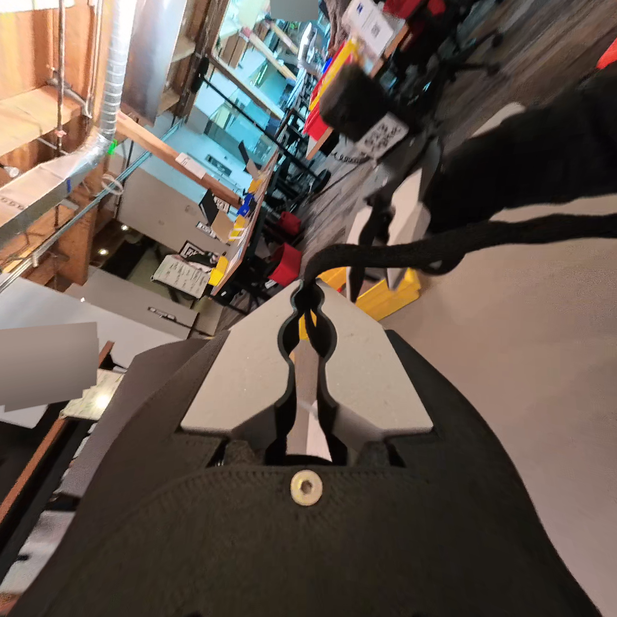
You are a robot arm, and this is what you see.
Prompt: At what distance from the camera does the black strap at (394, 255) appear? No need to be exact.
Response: 12 cm

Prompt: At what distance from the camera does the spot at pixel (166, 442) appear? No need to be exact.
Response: 6 cm

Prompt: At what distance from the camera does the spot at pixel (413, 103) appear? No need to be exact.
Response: 228 cm

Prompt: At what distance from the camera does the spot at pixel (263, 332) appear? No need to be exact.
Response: 9 cm

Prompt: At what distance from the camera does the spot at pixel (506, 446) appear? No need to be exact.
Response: 32 cm

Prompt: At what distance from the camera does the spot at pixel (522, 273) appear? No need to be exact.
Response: 39 cm

